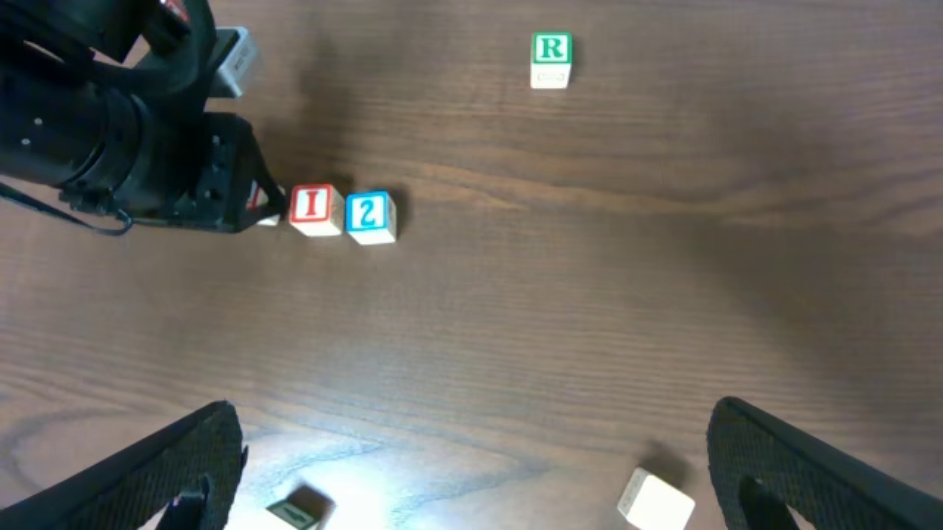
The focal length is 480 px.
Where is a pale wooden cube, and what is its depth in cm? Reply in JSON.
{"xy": [316, 218], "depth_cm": 34.4}
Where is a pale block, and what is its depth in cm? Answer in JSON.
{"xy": [372, 208], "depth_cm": 34.3}
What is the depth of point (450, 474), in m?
0.321
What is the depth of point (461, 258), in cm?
36.0
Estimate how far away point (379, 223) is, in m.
0.340
